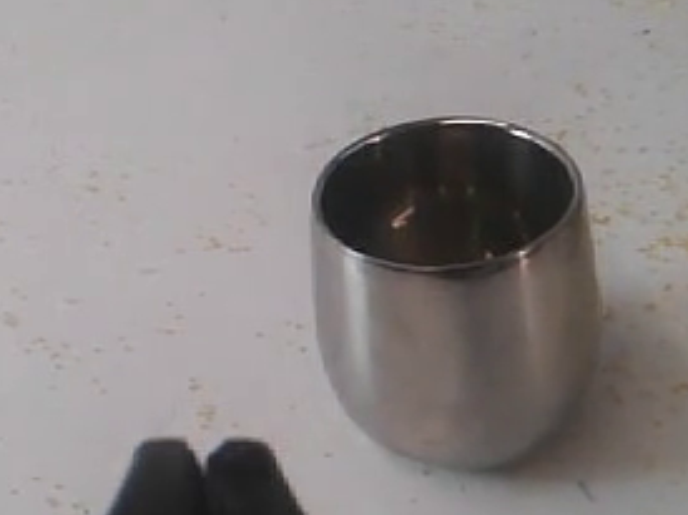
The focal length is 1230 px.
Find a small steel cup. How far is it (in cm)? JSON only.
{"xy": [498, 368], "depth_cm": 29.4}
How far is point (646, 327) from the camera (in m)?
0.357
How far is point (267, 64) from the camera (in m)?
0.535
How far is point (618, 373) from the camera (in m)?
0.344
